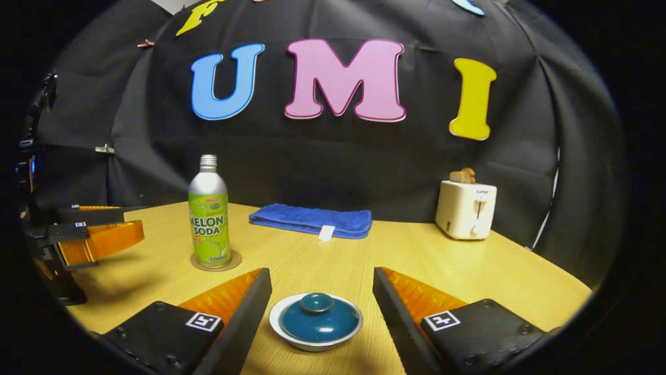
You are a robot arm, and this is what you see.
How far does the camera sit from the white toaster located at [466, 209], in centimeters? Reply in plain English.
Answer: In camera coordinates, the white toaster located at [466, 209] has a depth of 46.9 cm.
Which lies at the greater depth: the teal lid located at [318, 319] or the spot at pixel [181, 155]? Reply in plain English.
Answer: Seen from the camera, of the teal lid located at [318, 319] and the spot at pixel [181, 155] the further one is the spot at pixel [181, 155].
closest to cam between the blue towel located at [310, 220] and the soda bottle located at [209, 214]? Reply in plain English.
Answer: The nearer to the camera, of the blue towel located at [310, 220] and the soda bottle located at [209, 214], is the soda bottle.
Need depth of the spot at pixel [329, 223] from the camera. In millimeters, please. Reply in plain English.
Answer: From the viewpoint of this photo, the spot at pixel [329, 223] is 604 mm away.
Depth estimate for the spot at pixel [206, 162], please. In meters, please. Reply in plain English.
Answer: From the lens, the spot at pixel [206, 162] is about 0.270 m away.
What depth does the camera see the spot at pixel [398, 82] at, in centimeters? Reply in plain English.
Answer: Looking through the camera, the spot at pixel [398, 82] is about 54.6 cm away.
